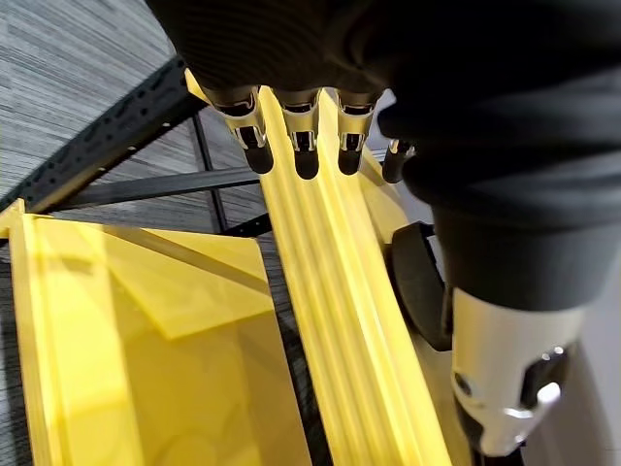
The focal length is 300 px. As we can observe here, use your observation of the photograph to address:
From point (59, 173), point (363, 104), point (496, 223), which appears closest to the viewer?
point (496, 223)

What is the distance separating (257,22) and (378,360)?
196 mm

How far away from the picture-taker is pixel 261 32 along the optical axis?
0.07m

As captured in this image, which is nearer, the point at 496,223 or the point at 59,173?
the point at 496,223

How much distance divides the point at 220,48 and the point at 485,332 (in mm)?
94

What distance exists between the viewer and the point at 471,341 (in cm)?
7.2

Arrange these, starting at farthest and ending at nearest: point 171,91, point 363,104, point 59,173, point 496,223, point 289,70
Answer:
point 59,173 > point 171,91 > point 363,104 > point 289,70 > point 496,223

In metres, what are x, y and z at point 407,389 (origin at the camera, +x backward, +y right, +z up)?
(-0.228, 0.067, -0.104)

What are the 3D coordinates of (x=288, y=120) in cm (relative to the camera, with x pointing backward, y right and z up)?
(-14.8, -1.4, 6.3)

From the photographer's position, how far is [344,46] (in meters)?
0.06

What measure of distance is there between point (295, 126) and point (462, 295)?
0.12 metres

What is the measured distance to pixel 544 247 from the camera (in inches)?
2.18

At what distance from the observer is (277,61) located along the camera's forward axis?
0.08 m

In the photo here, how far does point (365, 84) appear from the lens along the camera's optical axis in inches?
3.66

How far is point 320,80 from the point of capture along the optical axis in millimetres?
86

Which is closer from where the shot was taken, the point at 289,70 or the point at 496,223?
the point at 496,223

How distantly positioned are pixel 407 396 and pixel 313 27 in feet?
0.75

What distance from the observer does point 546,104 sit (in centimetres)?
4.6

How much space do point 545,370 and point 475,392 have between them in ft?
0.06

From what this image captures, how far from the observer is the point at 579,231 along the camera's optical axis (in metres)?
0.05

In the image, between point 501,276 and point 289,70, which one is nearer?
point 501,276

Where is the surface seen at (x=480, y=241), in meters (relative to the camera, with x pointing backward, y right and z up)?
(-0.061, 0.033, 0.002)
